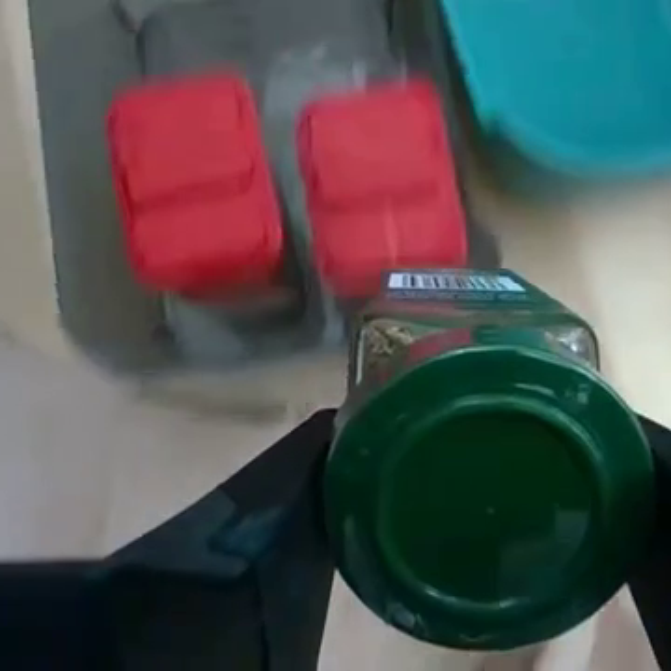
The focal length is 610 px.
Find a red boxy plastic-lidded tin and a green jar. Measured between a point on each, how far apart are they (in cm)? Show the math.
Red boxy plastic-lidded tin: pixel (375, 151), depth ≈ 19.6 cm
Green jar: pixel (491, 476), depth ≈ 8.1 cm
Offset across the image ≈ 8.1 cm
Depth offset = 19.6 − 8.1 = 11.5 cm
Straight-line distance = √(offset across the image² + depth offset²) = √(8.1² + 11.5²) = 14.1 cm
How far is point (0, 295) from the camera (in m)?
0.27
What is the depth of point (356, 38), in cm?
29.1
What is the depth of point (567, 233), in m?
0.29
